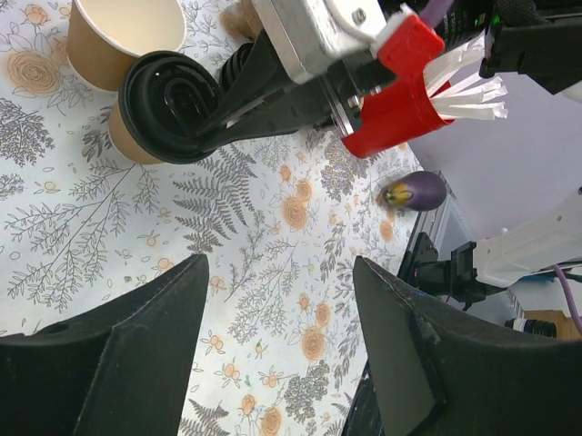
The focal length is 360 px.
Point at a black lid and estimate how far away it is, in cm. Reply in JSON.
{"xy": [168, 94], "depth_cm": 26.4}
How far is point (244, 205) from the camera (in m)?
0.428
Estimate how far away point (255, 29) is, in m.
0.445
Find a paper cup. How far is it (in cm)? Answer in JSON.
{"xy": [112, 32], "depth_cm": 27.8}
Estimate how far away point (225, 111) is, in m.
0.247
